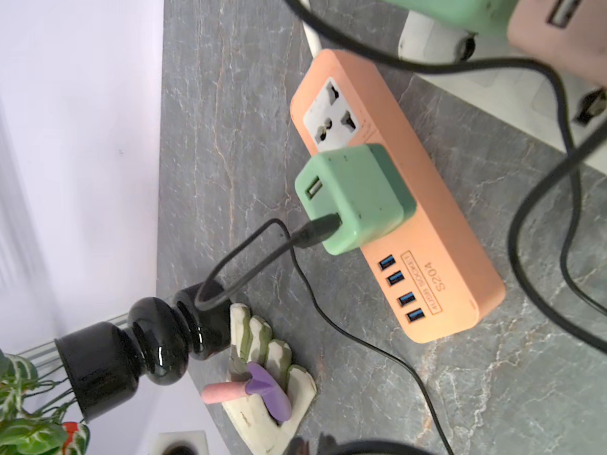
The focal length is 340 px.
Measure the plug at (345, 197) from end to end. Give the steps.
Physical size ≈ 4.8 cm
Edges: (309, 216), (397, 170)
Size in the image = sqrt((397 - 309)^2 + (216 - 170)^2) = 99 px
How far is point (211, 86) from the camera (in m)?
0.34
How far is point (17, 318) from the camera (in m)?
0.59
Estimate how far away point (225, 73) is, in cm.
31.5
